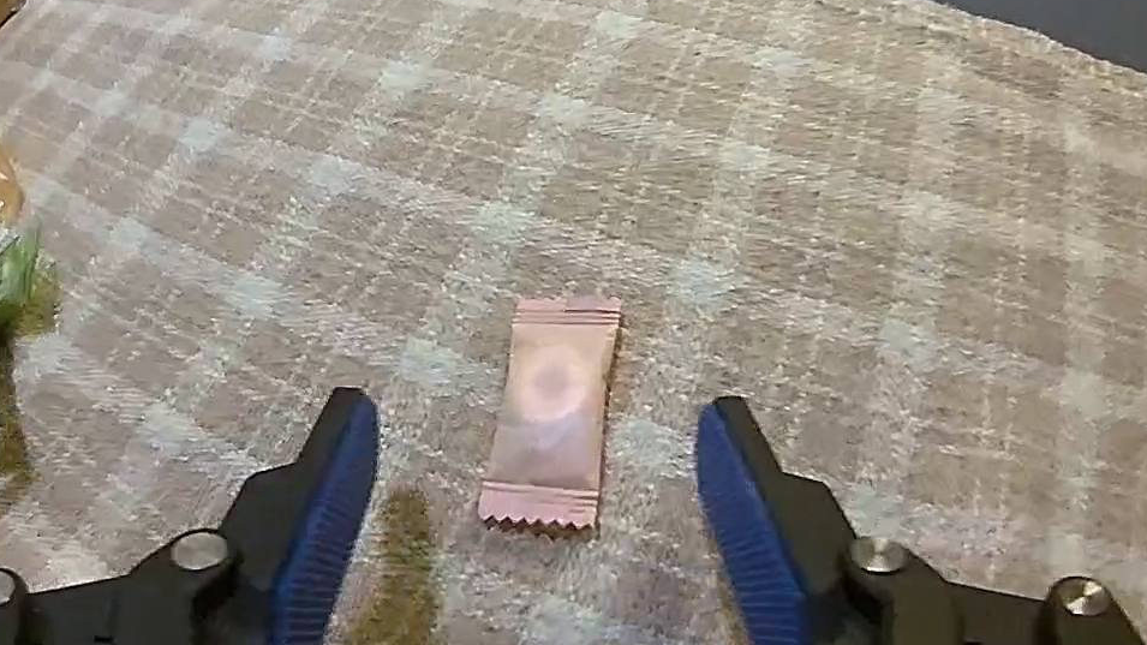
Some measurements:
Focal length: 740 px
From the lens, the pink packet near (556, 413) is about 0.14 m away.
From the image, the width of the pink packet near (556, 413) is estimated at 0.02 m.
From where the picture was taken, the checked cloth near (886, 209) is about 0.16 m away.
distance from the pink packet near (556, 413) to the checked cloth near (886, 209) is roughly 0.09 m
